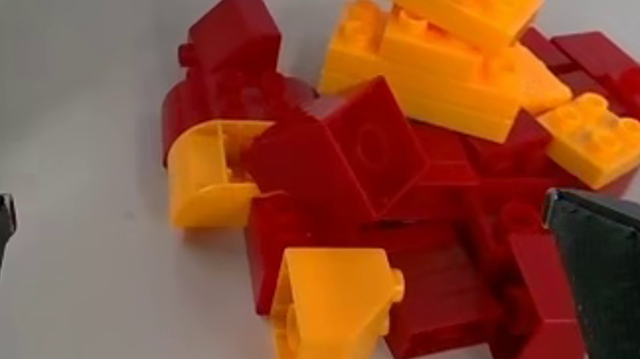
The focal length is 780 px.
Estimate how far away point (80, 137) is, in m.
0.277
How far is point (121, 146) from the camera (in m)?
0.276
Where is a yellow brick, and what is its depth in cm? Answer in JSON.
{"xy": [599, 144], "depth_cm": 25.7}
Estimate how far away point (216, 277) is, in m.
0.239
